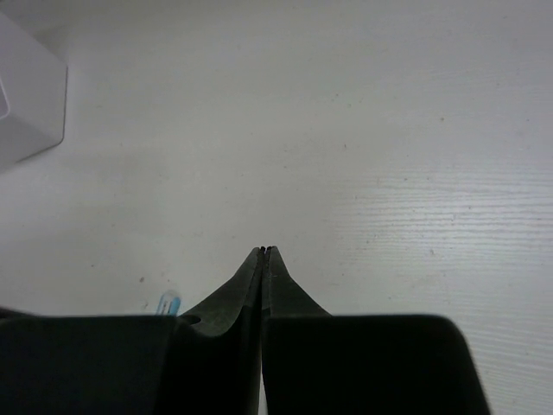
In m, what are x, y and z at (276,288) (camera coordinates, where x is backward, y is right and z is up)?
(-0.096, 0.000, -0.022)

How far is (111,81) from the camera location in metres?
0.458

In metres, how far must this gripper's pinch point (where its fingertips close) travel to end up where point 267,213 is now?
0.177

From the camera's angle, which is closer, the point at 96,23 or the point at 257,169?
the point at 257,169

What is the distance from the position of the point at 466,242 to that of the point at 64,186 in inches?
17.65

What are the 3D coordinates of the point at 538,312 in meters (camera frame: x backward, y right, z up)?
(-0.238, 0.183, -0.072)

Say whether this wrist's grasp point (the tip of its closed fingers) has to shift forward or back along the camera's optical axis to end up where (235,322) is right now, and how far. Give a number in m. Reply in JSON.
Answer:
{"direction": "back", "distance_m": 0.079}

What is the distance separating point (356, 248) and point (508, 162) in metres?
0.141

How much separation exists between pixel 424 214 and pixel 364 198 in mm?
51

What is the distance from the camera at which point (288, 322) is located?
1.32 inches

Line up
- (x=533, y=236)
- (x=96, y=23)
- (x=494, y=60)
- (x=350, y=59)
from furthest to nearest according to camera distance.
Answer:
(x=96, y=23), (x=350, y=59), (x=494, y=60), (x=533, y=236)

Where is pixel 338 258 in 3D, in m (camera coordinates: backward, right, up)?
(-0.292, 0.051, -0.041)

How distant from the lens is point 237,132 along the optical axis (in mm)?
365

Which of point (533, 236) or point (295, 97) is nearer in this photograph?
point (533, 236)

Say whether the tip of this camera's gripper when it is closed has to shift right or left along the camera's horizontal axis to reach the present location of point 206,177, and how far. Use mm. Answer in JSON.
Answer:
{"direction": "left", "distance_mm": 70}

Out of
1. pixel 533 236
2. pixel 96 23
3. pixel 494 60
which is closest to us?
pixel 533 236

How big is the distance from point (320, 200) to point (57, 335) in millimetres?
287

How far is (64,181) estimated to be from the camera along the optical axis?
0.428 meters

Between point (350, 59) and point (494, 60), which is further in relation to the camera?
point (350, 59)

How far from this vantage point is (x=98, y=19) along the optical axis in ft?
1.682

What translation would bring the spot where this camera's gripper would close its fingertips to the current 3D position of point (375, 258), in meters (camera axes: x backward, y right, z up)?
(-0.134, 0.086, -0.021)

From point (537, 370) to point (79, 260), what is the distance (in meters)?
0.430

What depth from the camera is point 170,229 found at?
355 millimetres

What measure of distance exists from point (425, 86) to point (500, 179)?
0.357ft

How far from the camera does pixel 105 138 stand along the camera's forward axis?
427 mm

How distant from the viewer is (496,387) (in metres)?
0.232

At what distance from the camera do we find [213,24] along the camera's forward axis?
429 millimetres
